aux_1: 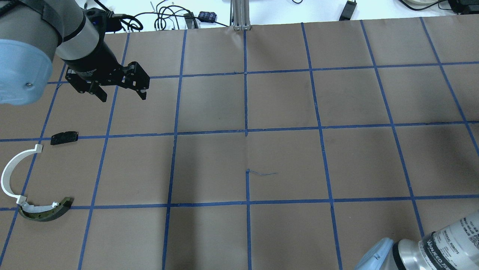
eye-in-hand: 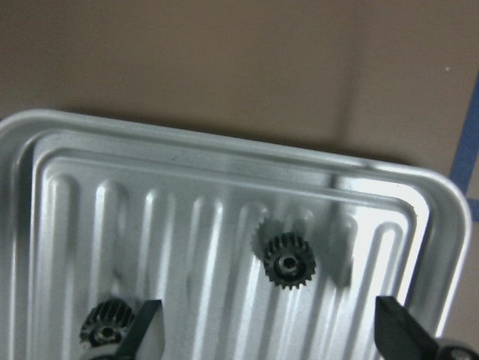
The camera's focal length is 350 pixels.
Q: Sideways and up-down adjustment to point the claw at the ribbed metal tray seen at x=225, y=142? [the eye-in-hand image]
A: 1.8 cm left and 7.5 cm up to line up with the ribbed metal tray seen at x=225, y=142.
